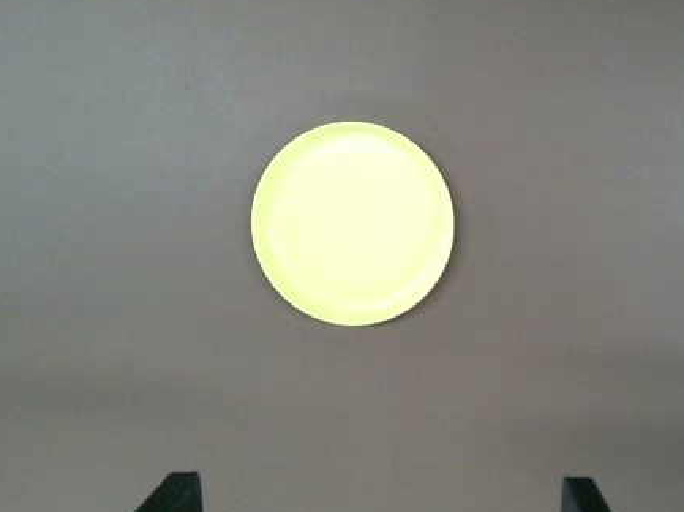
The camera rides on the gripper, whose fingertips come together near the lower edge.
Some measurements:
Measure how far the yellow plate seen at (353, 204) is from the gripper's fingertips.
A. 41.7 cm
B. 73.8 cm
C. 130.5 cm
A

